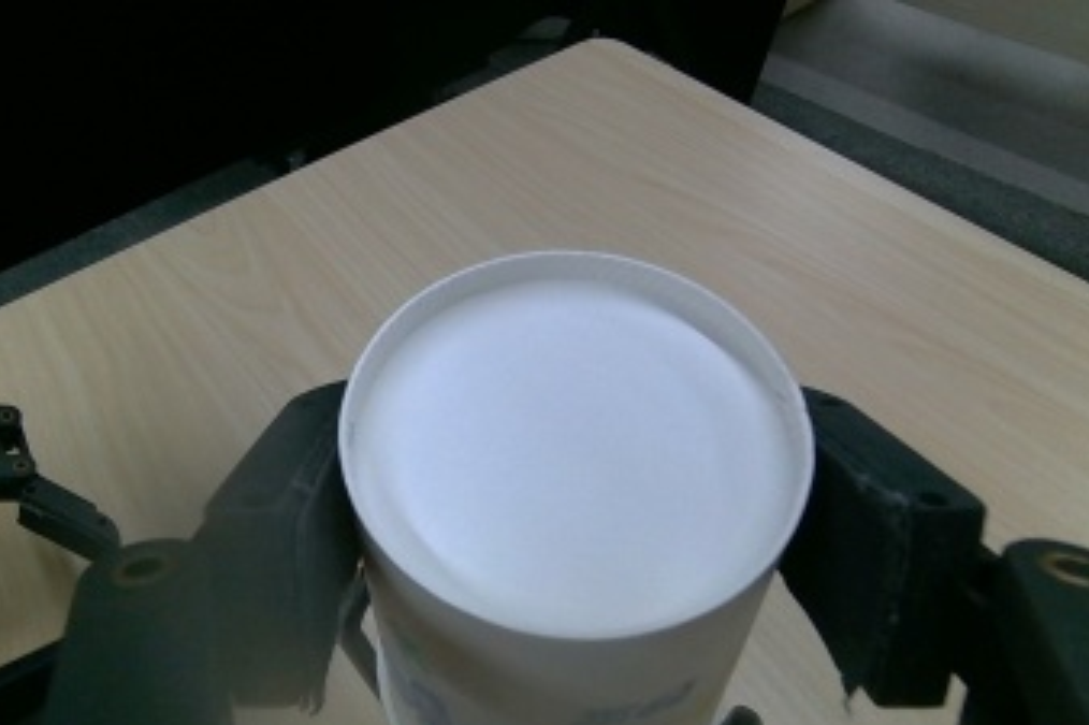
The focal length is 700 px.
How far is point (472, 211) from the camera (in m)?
0.437
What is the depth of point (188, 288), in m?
0.410
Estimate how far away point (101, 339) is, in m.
0.389
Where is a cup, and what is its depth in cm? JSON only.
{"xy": [575, 426], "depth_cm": 8.3}
